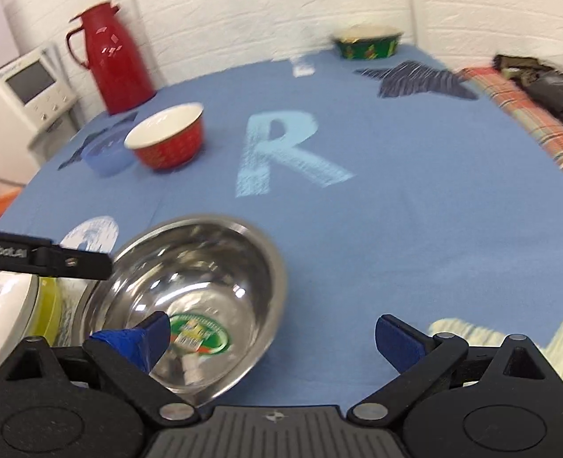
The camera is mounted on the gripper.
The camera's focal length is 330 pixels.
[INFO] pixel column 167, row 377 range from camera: 0.167 meters
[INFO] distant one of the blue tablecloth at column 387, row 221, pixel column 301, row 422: The blue tablecloth at column 387, row 221
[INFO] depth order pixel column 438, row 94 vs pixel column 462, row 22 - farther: Pixel column 462, row 22
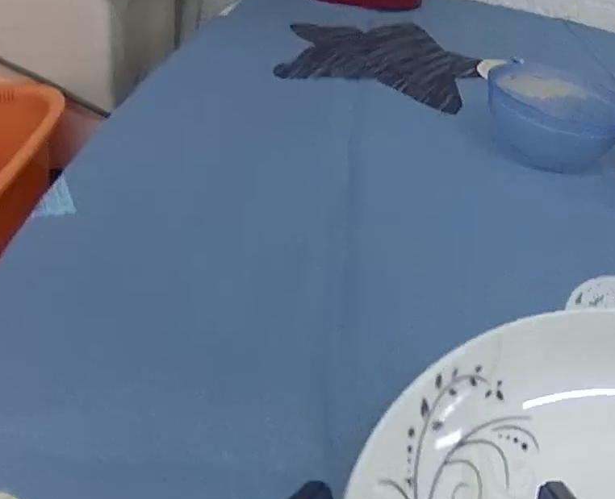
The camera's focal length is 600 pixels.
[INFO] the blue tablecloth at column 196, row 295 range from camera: 0.264 meters
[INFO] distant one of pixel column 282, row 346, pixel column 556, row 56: Pixel column 556, row 56
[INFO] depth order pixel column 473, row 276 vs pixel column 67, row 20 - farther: Pixel column 67, row 20
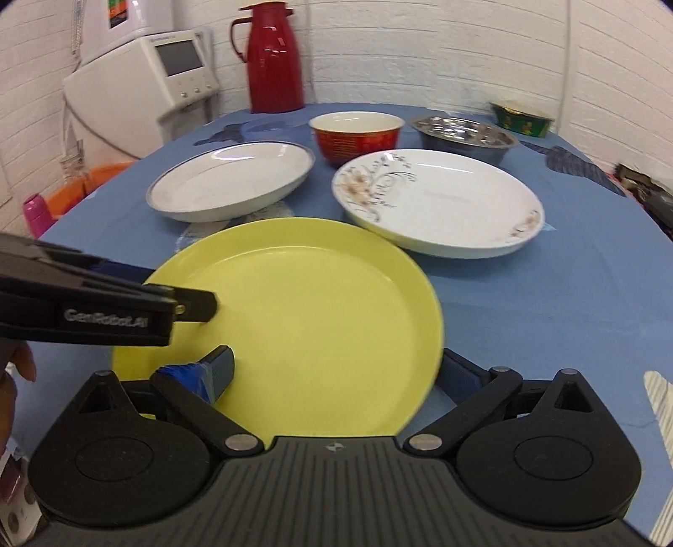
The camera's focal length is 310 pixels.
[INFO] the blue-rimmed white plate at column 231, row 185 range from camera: 0.313 meters
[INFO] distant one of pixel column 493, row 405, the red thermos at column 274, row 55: The red thermos at column 274, row 55
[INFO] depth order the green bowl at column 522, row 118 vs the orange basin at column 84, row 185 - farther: The orange basin
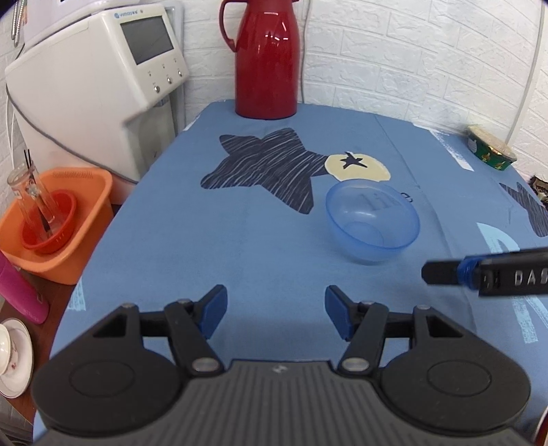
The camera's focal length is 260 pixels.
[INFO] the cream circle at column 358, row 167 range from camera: 0.376 meters
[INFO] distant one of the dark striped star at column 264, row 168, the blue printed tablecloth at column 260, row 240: The dark striped star
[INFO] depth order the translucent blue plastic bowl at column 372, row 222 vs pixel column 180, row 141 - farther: Pixel column 180, row 141
